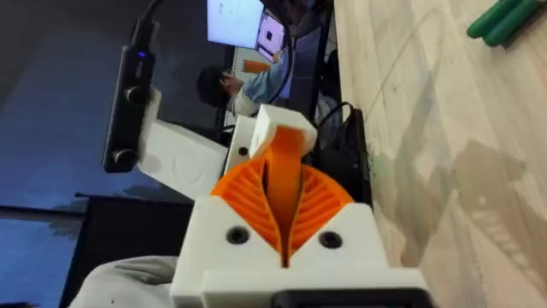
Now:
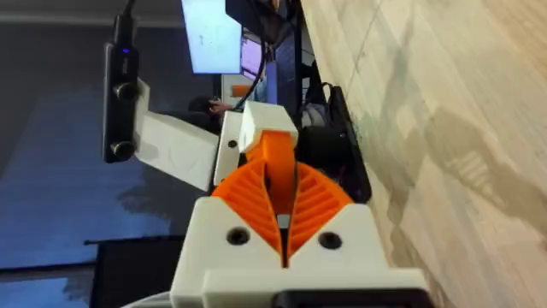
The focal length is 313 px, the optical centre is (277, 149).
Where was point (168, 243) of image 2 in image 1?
[161, 208]
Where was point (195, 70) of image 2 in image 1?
[209, 38]
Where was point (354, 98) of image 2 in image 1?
[374, 128]
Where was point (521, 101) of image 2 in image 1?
out of view
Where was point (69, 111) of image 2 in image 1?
[76, 58]
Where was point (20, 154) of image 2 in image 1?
[21, 94]
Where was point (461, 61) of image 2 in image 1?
[505, 146]
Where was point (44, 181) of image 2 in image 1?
[42, 126]
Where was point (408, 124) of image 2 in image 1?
[429, 183]
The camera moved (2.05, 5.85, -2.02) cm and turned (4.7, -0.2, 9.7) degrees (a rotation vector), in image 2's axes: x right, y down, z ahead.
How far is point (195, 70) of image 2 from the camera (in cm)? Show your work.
Same point in image 1: (209, 38)
Lens distortion: small
Corrected for the turn = (209, 38) rotated by (-4.7, 0.2, -9.7) degrees = (197, 79)
Disparity in y = 79 − 70 = 9 px, too small to triangulate
Estimated depth ≈ 223.9 cm
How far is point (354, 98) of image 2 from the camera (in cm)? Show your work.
Same point in image 1: (374, 128)
Lens distortion: small
Corrected for the turn = (374, 128) rotated by (-4.7, 0.2, -9.7) degrees = (372, 138)
Disparity in y = 138 − 98 = 40 px
Pixels from centre = 138 − 149 = -11 px
Depth = (focal length × move down − pixels from centre × move ahead) / disparity = (313 × 5.85 − (-11) × (-2.02)) / 40 = (1831.05 − 22.22) / 40 = 1808.83 / 40 = 45.2 cm
